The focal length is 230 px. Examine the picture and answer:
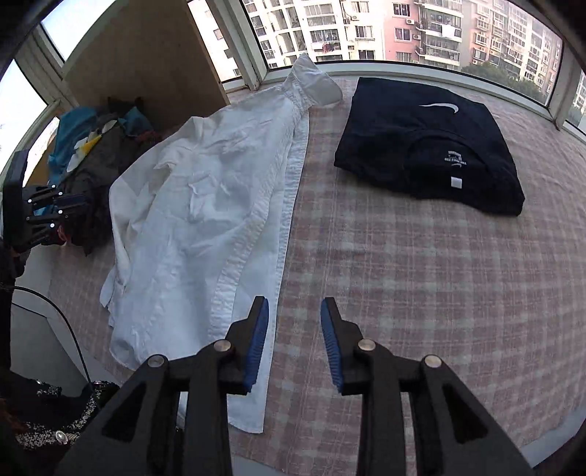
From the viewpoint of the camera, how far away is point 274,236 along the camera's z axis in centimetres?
25.6

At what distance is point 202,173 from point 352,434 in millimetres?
403

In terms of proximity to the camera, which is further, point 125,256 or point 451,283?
point 125,256

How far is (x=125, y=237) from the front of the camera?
32.9cm

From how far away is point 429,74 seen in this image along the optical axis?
0.333 meters

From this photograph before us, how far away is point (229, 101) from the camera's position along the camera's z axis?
17.67 inches

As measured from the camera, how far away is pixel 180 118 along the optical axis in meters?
0.477

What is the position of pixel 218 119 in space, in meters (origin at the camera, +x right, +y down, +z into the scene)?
(-0.163, -0.274, 0.419)

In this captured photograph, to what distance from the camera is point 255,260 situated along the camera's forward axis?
24.6 centimetres

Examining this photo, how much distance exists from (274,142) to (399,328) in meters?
0.306

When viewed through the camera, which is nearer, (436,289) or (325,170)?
(436,289)

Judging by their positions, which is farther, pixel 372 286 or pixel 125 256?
pixel 125 256

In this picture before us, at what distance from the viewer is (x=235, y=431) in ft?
0.601

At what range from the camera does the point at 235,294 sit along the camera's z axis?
0.231m

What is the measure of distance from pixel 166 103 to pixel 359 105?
1.561 feet

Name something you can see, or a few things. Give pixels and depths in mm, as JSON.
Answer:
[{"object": "plaid-covered ledge", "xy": [421, 274], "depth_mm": 207}]

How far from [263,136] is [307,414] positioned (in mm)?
394

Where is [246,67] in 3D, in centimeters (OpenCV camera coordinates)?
(-11.3, -42.4, 41.0)
